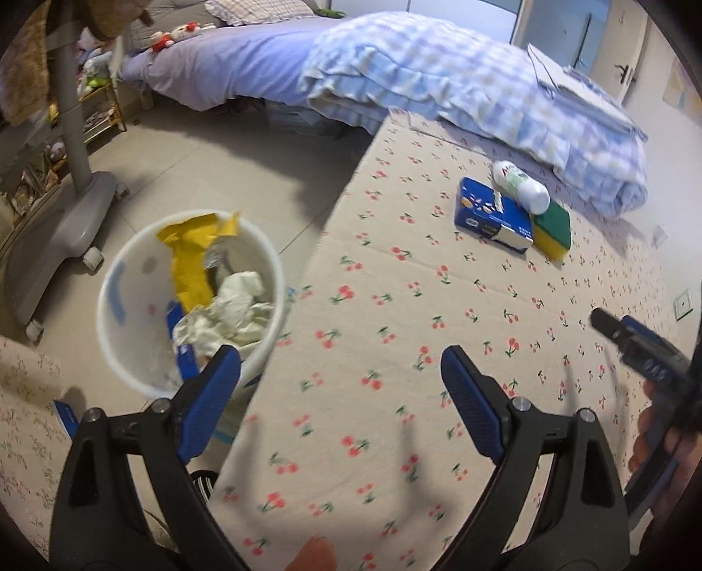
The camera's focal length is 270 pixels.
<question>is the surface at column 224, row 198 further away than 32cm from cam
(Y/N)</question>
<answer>Y.</answer>
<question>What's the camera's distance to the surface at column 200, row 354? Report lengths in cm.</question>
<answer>Around 20.9cm.</answer>
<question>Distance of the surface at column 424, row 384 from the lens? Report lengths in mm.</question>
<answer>Around 170mm.</answer>
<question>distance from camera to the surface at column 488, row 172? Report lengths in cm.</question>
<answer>Around 32.1cm.</answer>
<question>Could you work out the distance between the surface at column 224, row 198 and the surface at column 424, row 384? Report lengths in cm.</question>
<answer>Around 69.2cm.</answer>
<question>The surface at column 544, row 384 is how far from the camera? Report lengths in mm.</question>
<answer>Around 170mm.</answer>
